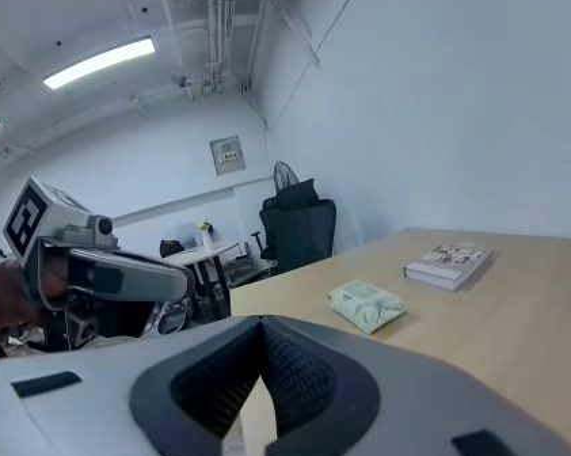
Operator: Is the spot at pixel (449, 211) nearer to the point the photo was taken from than the spot at pixel (366, 159)? Return a boolean.
Robot: true
Operator: checking depth order, the spot at pixel (141, 78) or the spot at pixel (391, 111) nearer the camera?
Robot: the spot at pixel (391, 111)
Operator: How far away does the spot at pixel (339, 68) sit from the point where this was shot?
Robot: 118.1 centimeters
Operator: I'd like the distance from the camera to the spot at pixel (195, 44).
Robot: 185.3 centimeters
Operator: Need depth of the spot at pixel (262, 292) from the camera.
Robot: 77.0 centimeters
